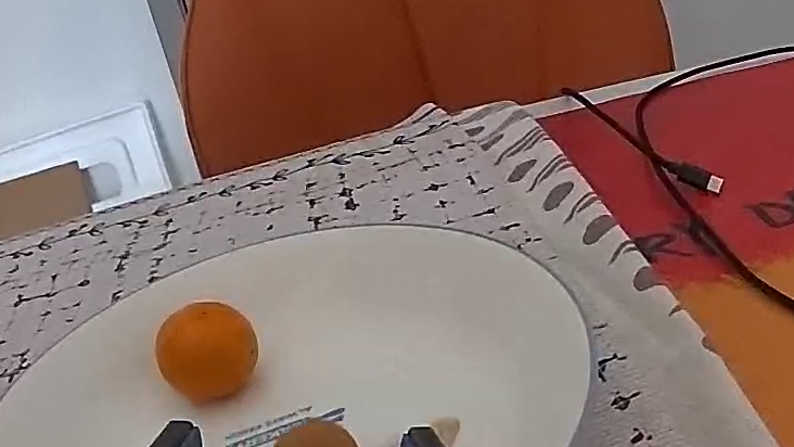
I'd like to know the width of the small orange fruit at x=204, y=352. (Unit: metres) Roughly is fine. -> around 0.04 m
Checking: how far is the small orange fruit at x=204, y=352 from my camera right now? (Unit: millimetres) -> around 294 mm
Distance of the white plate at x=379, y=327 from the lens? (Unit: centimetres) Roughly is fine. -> around 30 cm
